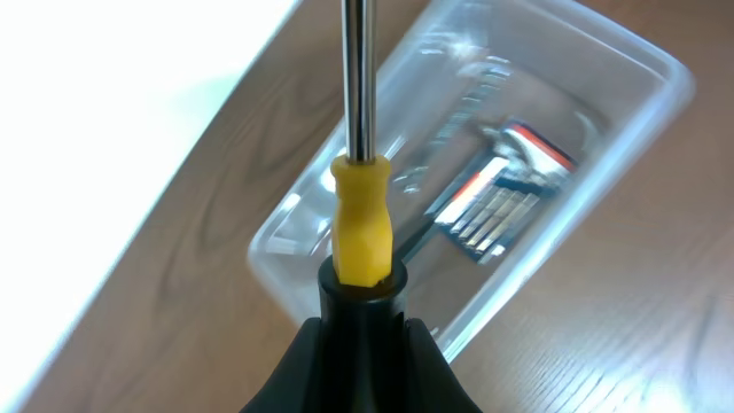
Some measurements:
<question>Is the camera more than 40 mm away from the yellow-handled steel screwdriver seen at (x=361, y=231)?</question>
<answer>yes</answer>
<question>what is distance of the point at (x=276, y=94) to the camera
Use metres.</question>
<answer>0.457 m</answer>
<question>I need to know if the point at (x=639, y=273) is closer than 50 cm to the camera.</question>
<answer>yes</answer>
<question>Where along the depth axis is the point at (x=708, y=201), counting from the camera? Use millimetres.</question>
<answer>308 mm</answer>
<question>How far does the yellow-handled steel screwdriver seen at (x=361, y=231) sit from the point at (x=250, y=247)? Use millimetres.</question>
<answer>388 mm</answer>
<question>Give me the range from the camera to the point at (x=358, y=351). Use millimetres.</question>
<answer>78 mm</answer>
